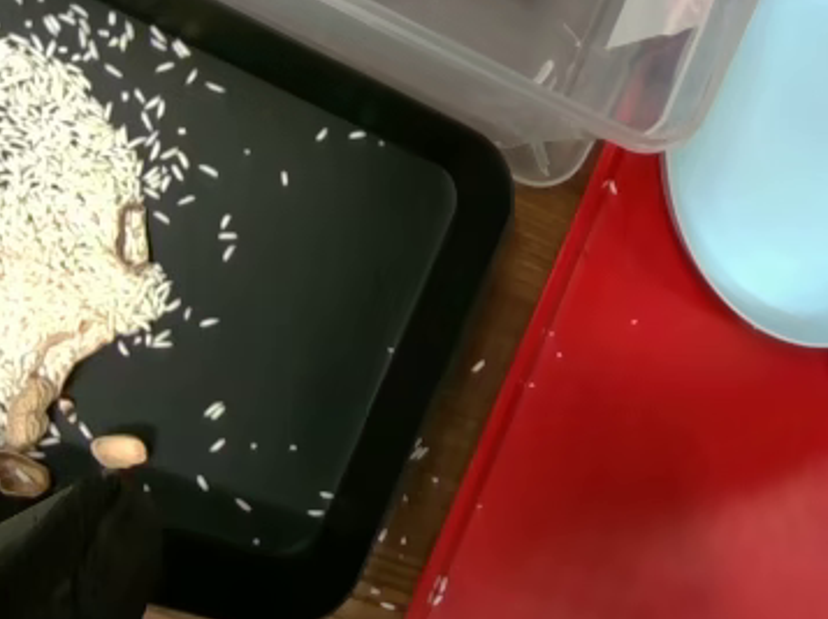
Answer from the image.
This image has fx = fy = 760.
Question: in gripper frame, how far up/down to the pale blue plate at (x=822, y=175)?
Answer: Down: 0.060 m

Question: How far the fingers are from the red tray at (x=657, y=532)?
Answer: Roughly 0.278 m

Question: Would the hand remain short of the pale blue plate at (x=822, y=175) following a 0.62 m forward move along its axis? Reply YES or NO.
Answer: NO

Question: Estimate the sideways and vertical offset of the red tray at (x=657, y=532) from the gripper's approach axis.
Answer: Right: 0.065 m / down: 0.200 m

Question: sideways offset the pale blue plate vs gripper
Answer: Right: 0.150 m

